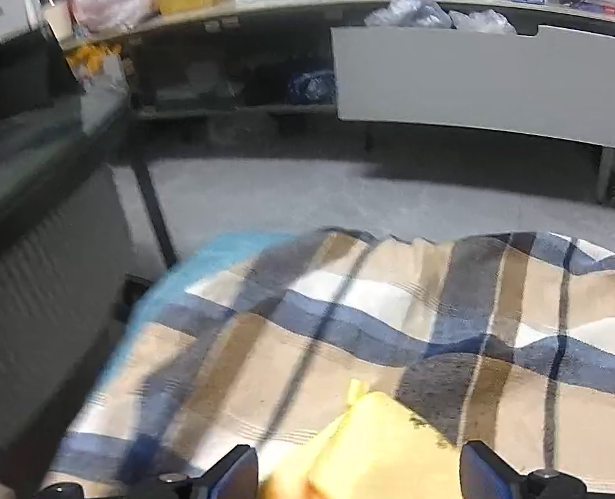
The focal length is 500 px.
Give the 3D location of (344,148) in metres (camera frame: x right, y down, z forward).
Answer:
(0.101, -0.287, 1.385)

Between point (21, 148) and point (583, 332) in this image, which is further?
point (21, 148)

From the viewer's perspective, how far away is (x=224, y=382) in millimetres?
177

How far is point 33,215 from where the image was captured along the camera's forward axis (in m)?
0.316

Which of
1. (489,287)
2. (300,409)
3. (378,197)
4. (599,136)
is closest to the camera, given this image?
(300,409)

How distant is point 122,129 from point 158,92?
981 mm

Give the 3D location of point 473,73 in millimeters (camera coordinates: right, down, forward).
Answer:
(313, -355, 892)

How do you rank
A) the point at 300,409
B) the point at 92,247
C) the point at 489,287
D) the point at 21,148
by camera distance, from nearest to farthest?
the point at 300,409 → the point at 489,287 → the point at 21,148 → the point at 92,247

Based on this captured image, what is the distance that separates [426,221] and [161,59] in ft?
2.793

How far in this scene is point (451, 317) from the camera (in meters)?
0.203

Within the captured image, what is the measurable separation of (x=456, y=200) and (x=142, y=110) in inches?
35.53

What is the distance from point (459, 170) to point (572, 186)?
11.60 inches

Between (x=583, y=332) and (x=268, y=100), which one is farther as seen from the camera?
(x=268, y=100)

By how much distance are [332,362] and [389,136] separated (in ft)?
4.341

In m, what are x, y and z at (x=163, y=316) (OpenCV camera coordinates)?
(-0.067, 0.030, 0.222)

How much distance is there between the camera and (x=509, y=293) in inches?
8.34

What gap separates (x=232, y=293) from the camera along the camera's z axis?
224 mm

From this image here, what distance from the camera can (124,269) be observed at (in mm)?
550

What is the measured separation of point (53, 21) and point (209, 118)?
640 mm

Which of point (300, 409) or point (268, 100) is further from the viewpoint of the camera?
point (268, 100)

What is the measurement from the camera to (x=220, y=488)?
91mm

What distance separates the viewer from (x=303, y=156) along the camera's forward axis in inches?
54.09

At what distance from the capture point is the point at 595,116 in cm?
83.8
